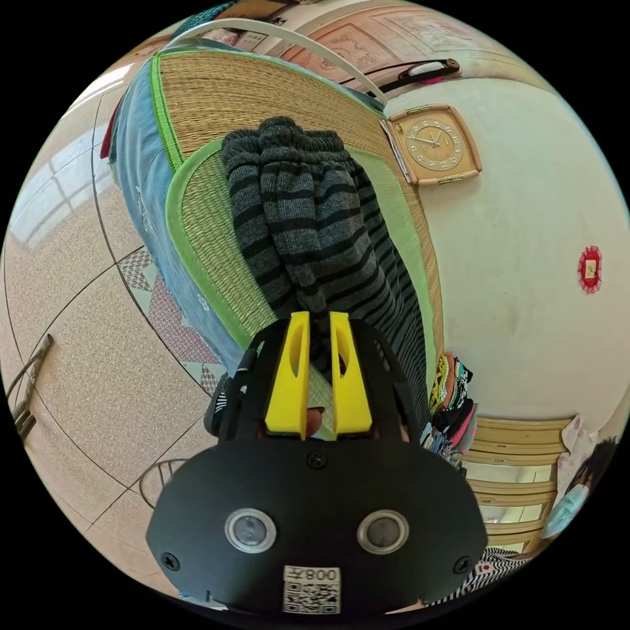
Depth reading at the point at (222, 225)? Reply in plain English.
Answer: Somewhere near 17.6cm.
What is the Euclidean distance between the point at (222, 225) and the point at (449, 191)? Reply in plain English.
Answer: About 100.7cm.
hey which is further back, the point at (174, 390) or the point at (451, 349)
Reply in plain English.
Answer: The point at (451, 349).
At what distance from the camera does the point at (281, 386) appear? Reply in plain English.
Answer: Roughly 7.6cm.
